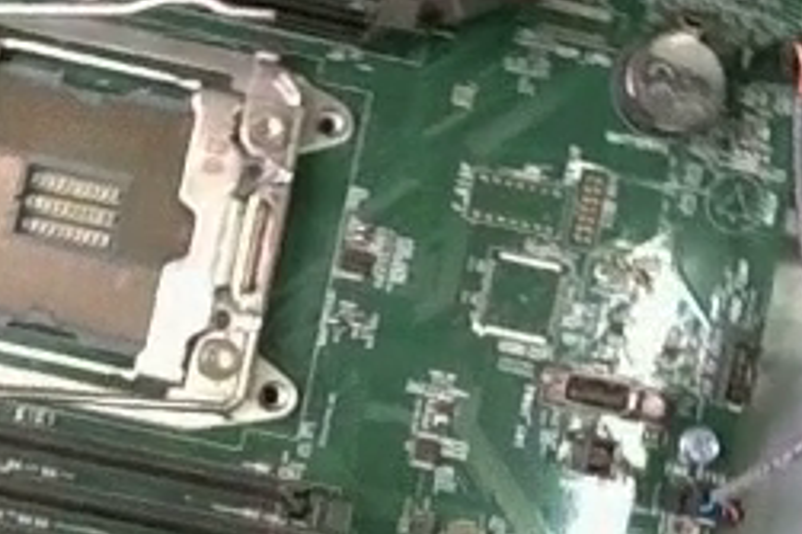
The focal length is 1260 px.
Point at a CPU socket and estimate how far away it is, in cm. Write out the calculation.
Position in the image: (71, 212)
Edge pixels: (30, 396), (108, 7)
Size in the image = √((108 - 30)² + (396 - 7)²) = 397 px
Real size ≈ 7.9 cm
Distance = focal length · real size / size in the image = 1260 · 7.9 / 397 = 25.1 cm
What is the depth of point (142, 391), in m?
0.251
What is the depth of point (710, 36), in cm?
25.4
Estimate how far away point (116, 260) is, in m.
0.250
